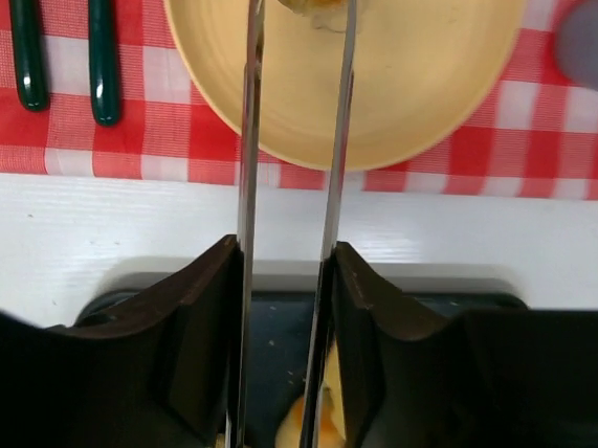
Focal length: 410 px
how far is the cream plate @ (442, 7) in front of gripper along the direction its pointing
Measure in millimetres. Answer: 166
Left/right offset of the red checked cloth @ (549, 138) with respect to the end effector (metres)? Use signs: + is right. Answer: 0.178
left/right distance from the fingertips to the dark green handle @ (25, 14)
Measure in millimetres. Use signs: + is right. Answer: -142
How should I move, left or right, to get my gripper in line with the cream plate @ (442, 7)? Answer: right
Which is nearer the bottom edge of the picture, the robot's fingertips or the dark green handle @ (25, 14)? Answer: the robot's fingertips
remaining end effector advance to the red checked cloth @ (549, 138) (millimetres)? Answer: 134
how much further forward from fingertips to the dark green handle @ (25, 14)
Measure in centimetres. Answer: 13.2
